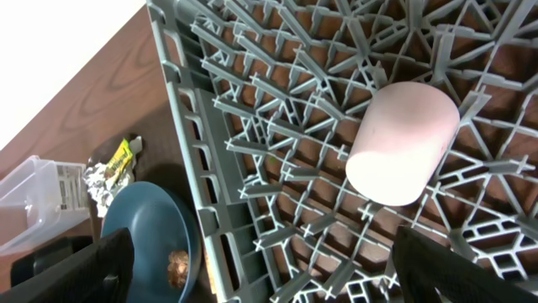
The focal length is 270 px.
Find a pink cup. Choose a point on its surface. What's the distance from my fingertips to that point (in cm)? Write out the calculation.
Where the fingertips would meet: pixel (265, 250), depth: about 9.5 cm
Pink cup: pixel (403, 143), depth: about 19.7 cm
Forward = object depth - fingertip depth = 19.7 - 9.5 = 10.2 cm
Right of the fingertips: about 9.9 cm
Down from the fingertips: about -4.0 cm
Straight-line distance = sqrt(forward^2 + right^2 + down^2) = sqrt(10.2^2 + 9.9^2 + (-4.0)^2) = 14.8 cm
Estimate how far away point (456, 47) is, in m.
0.268
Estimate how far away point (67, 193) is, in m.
0.516
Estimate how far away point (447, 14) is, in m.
0.272
